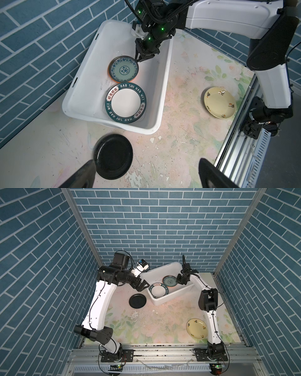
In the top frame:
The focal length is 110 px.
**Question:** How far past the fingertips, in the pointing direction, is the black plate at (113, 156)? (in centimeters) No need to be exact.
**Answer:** 22 cm

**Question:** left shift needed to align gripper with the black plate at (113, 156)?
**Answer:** yes

